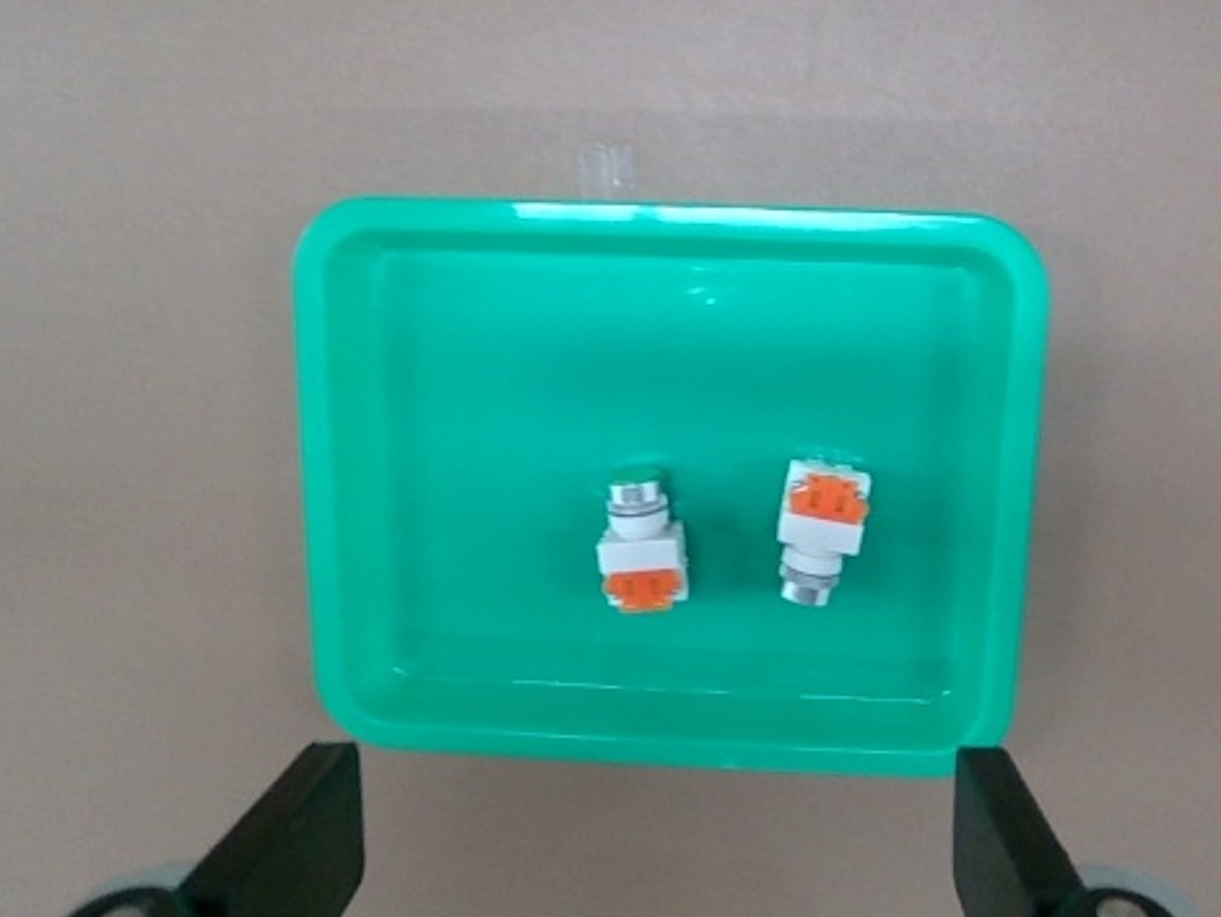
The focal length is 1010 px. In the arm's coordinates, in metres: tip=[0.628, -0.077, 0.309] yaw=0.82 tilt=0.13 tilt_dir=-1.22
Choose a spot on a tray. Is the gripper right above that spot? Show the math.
Tray: at (458, 427)
Spot straight below the gripper: (744, 379)
Offset right in the image ≈ -0.139 m
Offset up in the image ≈ -0.022 m
Image right, in the arm's axes = (cos(yaw), sin(yaw)) = (cos(0.82), sin(0.82)) = (0.682, 0.731)
Image up, in the arm's axes = (-sin(yaw), cos(yaw)) = (-0.731, 0.682)
Move = offset right × image right + offset up × image up = -0.139 × (0.682, 0.731) + (-0.022) × (-0.731, 0.682) = (-0.079, -0.117) m
Goal = tip + move = (0.628, -0.077) + (-0.079, -0.117) = (0.549, -0.194) m
Length of the move = √((-0.079)² + (-0.117)²) = 0.141 m
Lined up (within 0.02 m)? 0.141 ≥ 0.02, so no
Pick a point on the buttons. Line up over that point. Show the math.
Buttons: at (645, 546)
Spot straight below the gripper: (744, 379)
Offset right in the image ≈ -0.046 m
Offset up in the image ≈ -0.071 m
Image right, in the arm's axes = (cos(yaw), sin(yaw)) = (cos(0.82), sin(0.82)) = (0.682, 0.731)
Image up, in the arm's axes = (-sin(yaw), cos(yaw)) = (-0.731, 0.682)
Move = offset right × image right + offset up × image up = -0.046 × (0.682, 0.731) + (-0.071) × (-0.731, 0.682) = (0.021, -0.082) m
Goal = tip + move = (0.628, -0.077) + (0.021, -0.082) = (0.649, -0.159) m
Length of the move = √(0.021² + (-0.082)²) = 0.085 m
Lined up before moving (within 0.02 m)? 0.085 ≥ 0.02, so no
